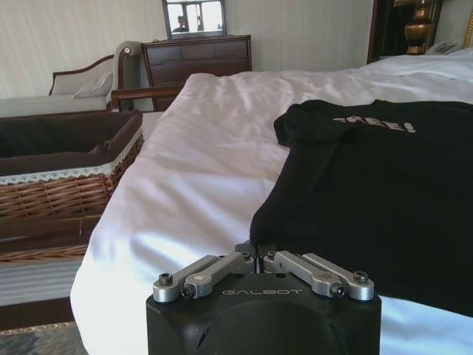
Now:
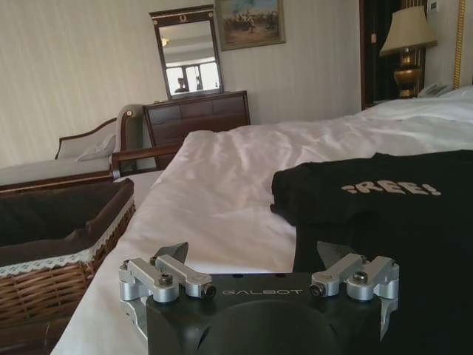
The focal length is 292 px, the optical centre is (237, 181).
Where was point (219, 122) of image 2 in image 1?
[220, 67]
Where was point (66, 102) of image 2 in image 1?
[58, 33]
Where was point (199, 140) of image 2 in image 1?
[202, 81]
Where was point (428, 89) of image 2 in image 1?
[437, 47]
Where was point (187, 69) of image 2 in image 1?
[187, 6]
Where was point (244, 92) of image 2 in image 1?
[248, 37]
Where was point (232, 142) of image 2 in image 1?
[234, 85]
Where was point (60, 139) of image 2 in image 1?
[54, 74]
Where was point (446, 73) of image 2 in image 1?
[459, 30]
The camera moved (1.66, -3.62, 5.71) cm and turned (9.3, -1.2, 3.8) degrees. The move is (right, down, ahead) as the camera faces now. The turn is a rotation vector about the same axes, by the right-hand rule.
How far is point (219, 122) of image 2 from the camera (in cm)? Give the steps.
Match in image 1: (220, 67)
Lens distortion: small
Corrected for the turn = (220, 67) rotated by (-9.3, 1.2, -3.8) degrees = (221, 120)
Disparity in x = 221 - 219 = 2 px, too small to triangulate
Depth ≈ 318.8 cm
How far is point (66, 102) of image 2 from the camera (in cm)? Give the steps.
Match in image 1: (58, 33)
Lens distortion: small
Corrected for the turn = (58, 33) rotated by (-9.3, 1.2, -3.8) degrees = (70, 101)
Disparity in x = 70 - 66 = 4 px, too small to triangulate
Depth ≈ 338.2 cm
